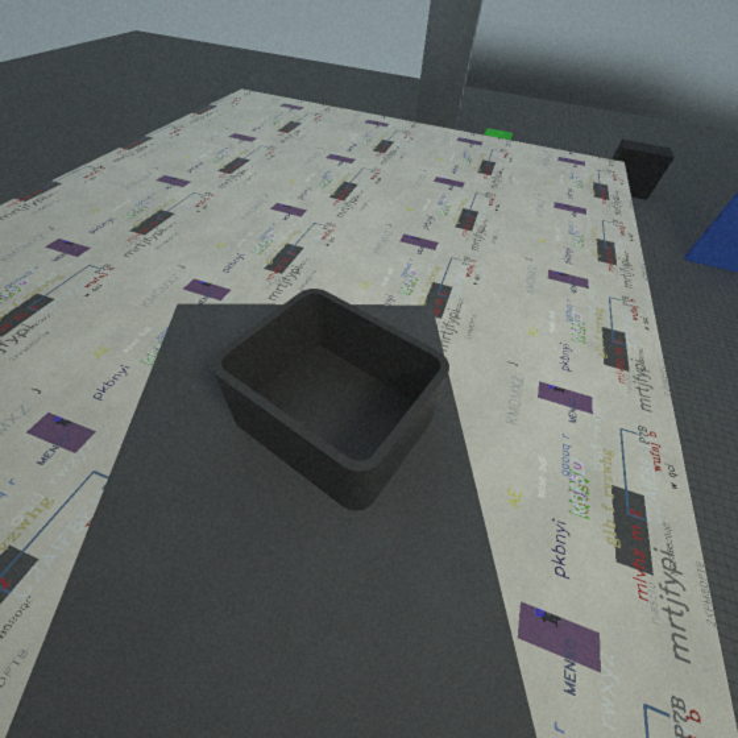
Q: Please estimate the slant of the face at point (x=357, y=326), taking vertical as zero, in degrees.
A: 0
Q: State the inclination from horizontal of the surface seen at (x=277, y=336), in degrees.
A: 90
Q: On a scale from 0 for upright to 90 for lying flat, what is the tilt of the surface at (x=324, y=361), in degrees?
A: 90
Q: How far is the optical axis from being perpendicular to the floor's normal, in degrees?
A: 51
